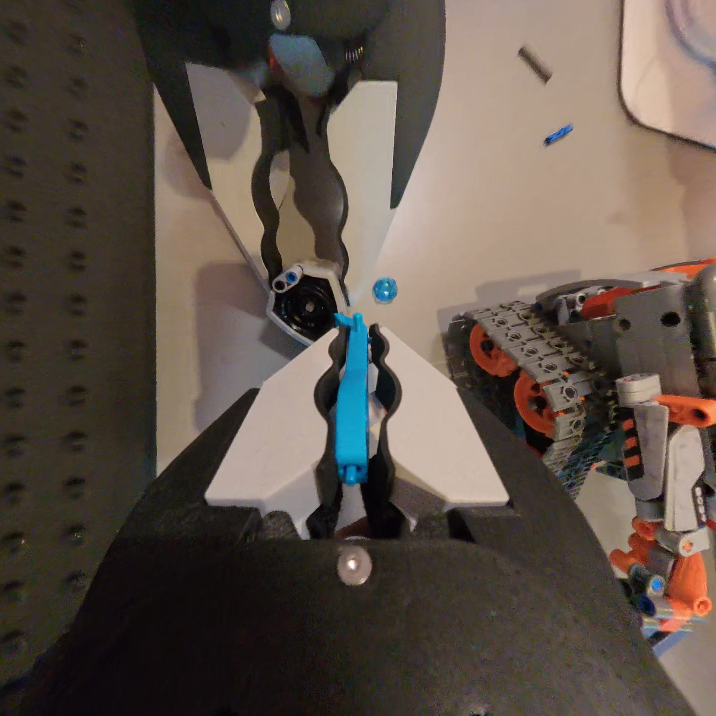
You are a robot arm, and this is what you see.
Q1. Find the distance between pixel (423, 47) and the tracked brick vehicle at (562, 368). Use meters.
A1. 0.133 metres

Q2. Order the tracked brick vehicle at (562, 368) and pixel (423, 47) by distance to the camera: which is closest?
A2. Pixel (423, 47)

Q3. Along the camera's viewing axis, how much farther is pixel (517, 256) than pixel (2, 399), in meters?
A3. 0.083 metres

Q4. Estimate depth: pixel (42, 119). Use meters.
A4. 0.143 metres

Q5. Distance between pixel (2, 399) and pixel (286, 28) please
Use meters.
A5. 0.188 metres

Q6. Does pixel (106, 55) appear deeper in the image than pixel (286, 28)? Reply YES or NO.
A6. YES

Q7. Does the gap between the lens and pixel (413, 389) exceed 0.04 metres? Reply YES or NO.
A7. YES

